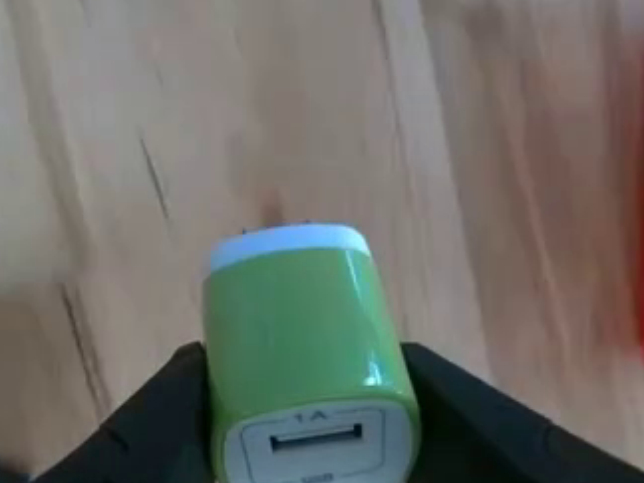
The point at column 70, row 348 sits 13.6cm from the camera.
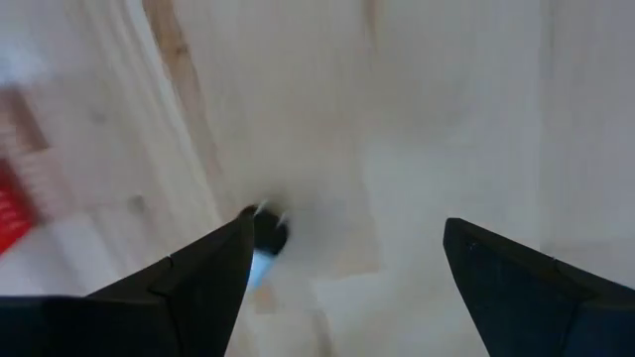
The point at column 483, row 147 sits 15.8cm from the camera.
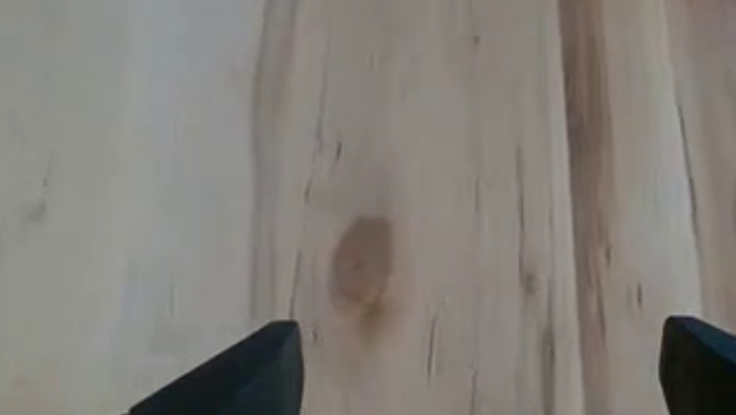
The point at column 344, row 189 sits 20.5cm from the camera.
